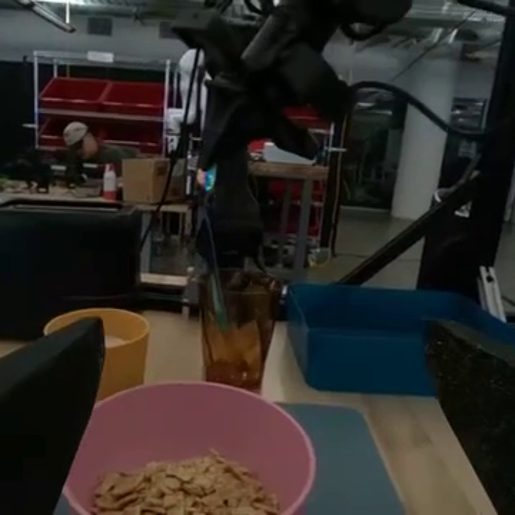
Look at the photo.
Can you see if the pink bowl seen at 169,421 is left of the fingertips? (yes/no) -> Yes
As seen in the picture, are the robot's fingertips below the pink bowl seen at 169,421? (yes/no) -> No
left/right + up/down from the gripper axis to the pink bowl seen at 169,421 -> 2 in to the left; 7 in down
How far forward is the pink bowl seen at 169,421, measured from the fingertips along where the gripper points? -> Roughly 7 in
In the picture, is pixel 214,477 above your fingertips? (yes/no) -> No
